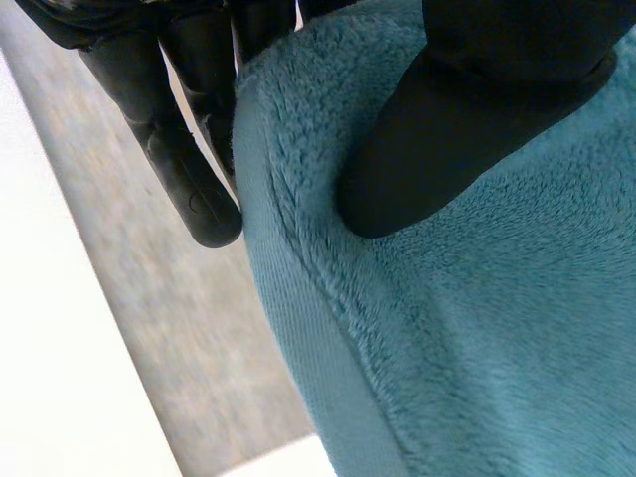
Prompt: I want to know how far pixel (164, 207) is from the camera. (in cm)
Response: Somewhere near 61.9 cm.

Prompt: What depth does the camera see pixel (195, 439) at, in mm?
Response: I'd say 630 mm.

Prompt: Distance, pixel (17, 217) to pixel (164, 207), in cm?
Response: ~19.5 cm

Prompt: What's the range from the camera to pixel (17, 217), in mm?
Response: It's about 544 mm away.

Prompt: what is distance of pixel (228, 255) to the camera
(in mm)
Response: Close to 627 mm.

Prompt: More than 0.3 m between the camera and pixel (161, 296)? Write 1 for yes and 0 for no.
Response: 1

